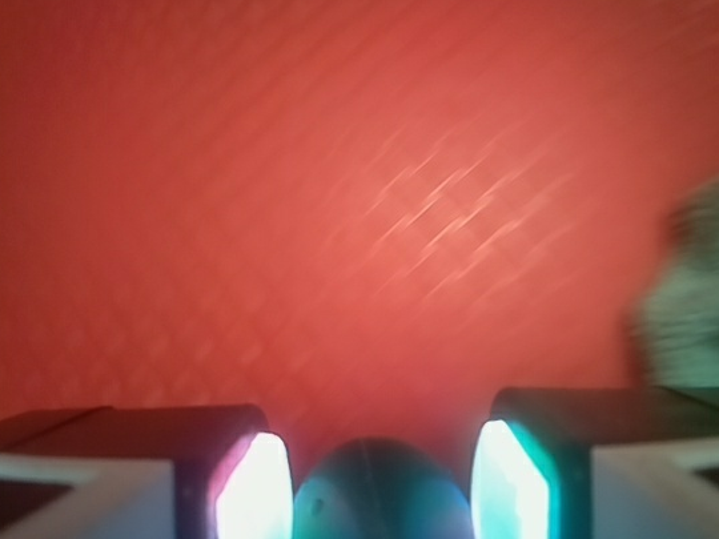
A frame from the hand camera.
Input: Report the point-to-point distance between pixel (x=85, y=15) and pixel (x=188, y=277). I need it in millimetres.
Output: approximately 93 millimeters
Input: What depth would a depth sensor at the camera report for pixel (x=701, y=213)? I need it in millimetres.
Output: approximately 90 millimeters
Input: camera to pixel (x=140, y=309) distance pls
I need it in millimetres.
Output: approximately 104 millimeters
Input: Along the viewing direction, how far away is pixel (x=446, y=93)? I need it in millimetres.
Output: approximately 103 millimeters
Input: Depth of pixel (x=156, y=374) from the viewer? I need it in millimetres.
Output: approximately 99 millimeters
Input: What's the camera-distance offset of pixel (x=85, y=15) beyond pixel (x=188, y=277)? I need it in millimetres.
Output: approximately 22 millimeters
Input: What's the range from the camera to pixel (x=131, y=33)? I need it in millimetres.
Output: approximately 121 millimeters
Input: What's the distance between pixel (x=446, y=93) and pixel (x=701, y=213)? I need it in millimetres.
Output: approximately 62 millimeters
